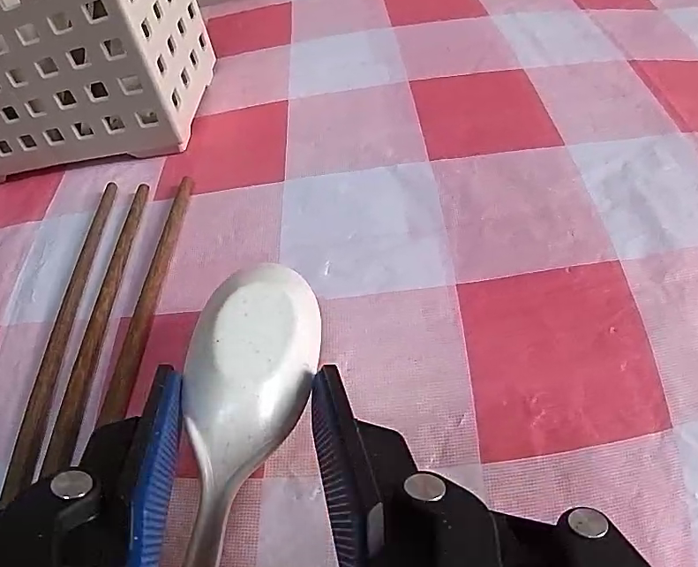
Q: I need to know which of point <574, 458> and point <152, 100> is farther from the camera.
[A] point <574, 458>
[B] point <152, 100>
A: B
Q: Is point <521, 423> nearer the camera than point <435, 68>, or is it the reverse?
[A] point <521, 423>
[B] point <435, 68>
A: A
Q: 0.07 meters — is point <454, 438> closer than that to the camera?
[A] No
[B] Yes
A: A
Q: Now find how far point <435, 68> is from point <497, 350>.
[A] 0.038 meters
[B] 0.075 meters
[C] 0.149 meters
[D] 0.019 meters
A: C
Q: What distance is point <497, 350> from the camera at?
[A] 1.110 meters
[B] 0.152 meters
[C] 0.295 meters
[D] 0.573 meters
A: B
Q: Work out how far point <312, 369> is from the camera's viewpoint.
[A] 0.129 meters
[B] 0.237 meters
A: A
